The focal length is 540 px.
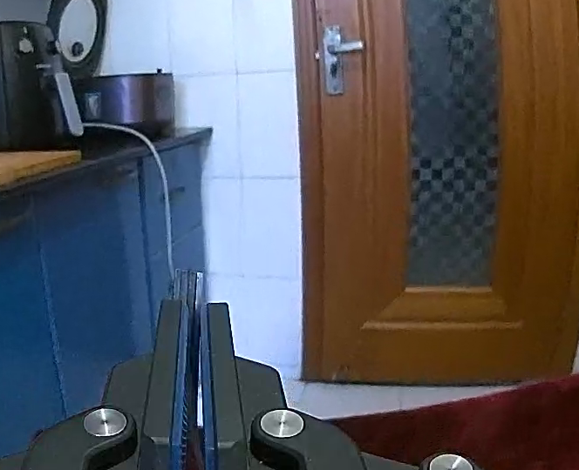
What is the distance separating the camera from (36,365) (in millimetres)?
800

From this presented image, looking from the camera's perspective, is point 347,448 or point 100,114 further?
point 100,114

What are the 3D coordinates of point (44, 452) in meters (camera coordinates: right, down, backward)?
(-0.036, 0.034, -0.071)

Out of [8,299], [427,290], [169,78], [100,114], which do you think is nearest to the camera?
[8,299]

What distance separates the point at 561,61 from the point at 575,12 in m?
0.143

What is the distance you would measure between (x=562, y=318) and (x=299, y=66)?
1.061 m

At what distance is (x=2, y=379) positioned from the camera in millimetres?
714

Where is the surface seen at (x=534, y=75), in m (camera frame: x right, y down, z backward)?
(0.674, -0.403, -1.298)

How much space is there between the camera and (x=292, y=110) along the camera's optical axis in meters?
1.454

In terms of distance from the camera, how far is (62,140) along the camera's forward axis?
42.08 inches

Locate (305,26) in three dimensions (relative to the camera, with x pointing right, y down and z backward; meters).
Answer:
(0.054, -0.549, -1.356)

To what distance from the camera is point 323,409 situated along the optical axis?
5.011 feet

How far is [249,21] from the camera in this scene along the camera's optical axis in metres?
1.400

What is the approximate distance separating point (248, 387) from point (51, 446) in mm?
37

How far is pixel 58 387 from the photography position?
86.9cm

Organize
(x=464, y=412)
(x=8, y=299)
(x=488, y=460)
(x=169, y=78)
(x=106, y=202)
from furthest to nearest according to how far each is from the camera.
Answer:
(x=169, y=78)
(x=106, y=202)
(x=8, y=299)
(x=464, y=412)
(x=488, y=460)

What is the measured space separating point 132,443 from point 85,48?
4.991 feet

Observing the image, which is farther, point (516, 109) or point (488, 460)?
point (516, 109)

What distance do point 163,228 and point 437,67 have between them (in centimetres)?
81.9

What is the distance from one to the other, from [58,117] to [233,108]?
0.562 meters

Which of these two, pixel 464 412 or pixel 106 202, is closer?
pixel 464 412

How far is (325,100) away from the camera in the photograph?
140.2 cm

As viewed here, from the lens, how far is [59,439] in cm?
7.5
